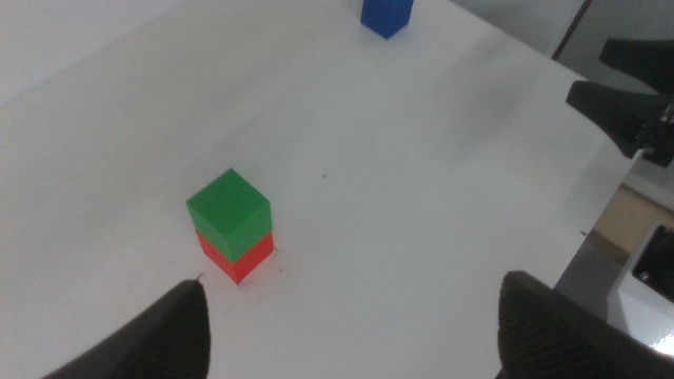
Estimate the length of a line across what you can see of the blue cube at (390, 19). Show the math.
Physical size ~ 6.5 cm
Opposite edges: (361, 19), (408, 19)
Apparent size = 408 - 361 = 47 px
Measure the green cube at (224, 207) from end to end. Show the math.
Physical size ~ 6.9 cm
Opposite edges: (205, 187), (258, 241)
Apparent size = sqrt((258 - 205)**2 + (241 - 187)**2) = 76 px
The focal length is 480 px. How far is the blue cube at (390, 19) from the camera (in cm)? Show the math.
Distance = focal length * physical size / apparent size = 480 * 6.5 / 47 = 66.4 cm
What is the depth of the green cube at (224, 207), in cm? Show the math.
Distance = focal length * physical size / apparent size = 480 * 6.9 / 76 = 43.6 cm
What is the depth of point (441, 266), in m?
0.500
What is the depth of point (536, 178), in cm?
57.1
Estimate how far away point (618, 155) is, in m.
0.599
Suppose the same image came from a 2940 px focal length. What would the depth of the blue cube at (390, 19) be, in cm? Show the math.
Distance = focal length * physical size / apparent size = 2940 * 6.5 / 47 = 406.6 cm
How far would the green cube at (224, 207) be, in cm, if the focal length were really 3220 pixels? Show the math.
Distance = focal length * physical size / apparent size = 3220 * 6.9 / 76 = 292.3 cm
